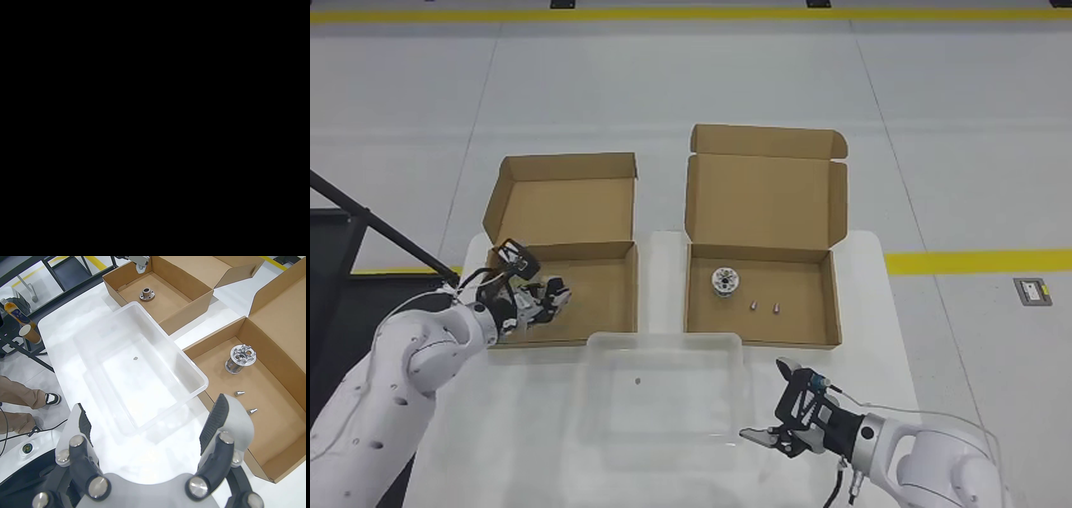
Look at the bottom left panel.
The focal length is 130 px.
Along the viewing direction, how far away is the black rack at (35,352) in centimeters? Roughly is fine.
78 centimetres, roughly.
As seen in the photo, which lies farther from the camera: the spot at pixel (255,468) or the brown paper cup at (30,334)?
The brown paper cup at (30,334) is the more distant one.
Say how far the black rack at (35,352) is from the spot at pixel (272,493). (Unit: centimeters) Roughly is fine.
116 centimetres
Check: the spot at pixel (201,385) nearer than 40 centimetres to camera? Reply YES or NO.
YES
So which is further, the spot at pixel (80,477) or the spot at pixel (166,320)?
I think the spot at pixel (166,320).
